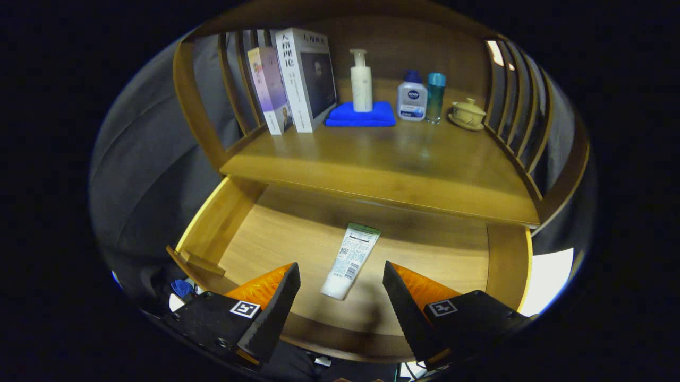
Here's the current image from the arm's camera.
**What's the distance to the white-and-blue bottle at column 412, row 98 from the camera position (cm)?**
The depth of the white-and-blue bottle at column 412, row 98 is 27.1 cm.

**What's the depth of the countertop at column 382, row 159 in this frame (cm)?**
The distance from the camera to the countertop at column 382, row 159 is 23.1 cm.

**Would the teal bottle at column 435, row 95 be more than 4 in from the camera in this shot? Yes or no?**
yes

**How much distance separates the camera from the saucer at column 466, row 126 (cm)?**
The camera sees the saucer at column 466, row 126 at a depth of 28.0 cm.

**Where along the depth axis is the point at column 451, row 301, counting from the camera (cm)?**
The point at column 451, row 301 lies at roughly 6.2 cm from the camera.

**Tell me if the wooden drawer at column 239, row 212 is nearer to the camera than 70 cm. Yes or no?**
yes

